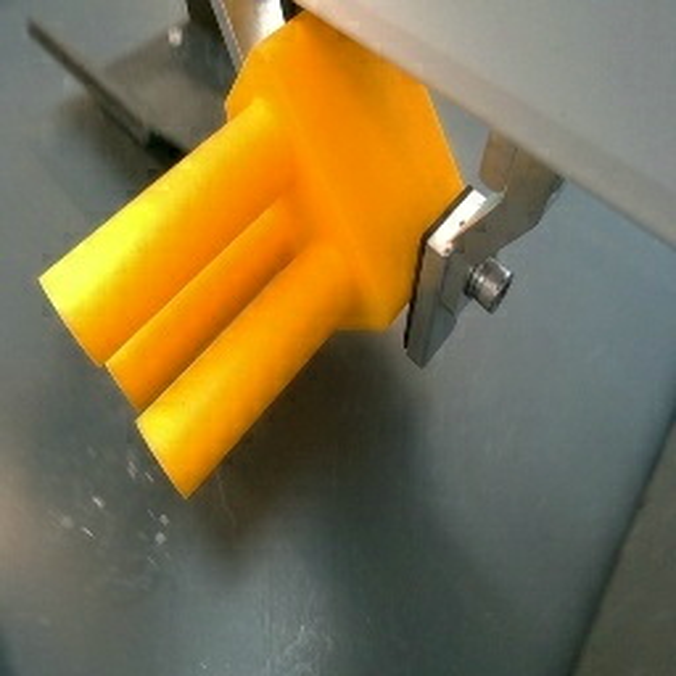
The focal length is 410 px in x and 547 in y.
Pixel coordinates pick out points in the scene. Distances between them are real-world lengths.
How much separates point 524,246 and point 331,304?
4.54 inches

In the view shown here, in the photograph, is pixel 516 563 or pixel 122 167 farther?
pixel 122 167

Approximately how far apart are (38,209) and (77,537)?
0.140 metres

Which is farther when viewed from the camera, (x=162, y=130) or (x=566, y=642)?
(x=162, y=130)

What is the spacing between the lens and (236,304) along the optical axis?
0.396ft

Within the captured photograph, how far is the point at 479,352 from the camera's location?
16.3 cm

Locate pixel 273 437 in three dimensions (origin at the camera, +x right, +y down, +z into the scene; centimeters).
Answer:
(-2.1, 2.7, 14.9)

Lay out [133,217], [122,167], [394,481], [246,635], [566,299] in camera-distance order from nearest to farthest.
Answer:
[133,217], [246,635], [394,481], [566,299], [122,167]

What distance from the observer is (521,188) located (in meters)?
0.097

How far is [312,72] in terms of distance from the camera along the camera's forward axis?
4.24 inches

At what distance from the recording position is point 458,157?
22.2 cm

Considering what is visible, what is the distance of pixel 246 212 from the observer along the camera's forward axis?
0.108 meters

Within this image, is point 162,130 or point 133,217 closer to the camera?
point 133,217

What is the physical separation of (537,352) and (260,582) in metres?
0.122

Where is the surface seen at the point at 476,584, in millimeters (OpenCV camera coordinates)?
(45, 56, 125)

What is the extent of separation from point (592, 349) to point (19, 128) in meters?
0.315

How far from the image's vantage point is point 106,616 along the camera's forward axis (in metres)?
0.123

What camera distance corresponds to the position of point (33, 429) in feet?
0.498

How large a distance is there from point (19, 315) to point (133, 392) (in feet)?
0.358

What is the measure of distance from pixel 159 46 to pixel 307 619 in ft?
0.904

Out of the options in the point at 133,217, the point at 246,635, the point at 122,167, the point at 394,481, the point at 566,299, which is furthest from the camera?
the point at 122,167

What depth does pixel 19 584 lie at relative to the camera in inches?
5.01

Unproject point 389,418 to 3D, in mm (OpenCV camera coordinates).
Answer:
(22, 22, 151)
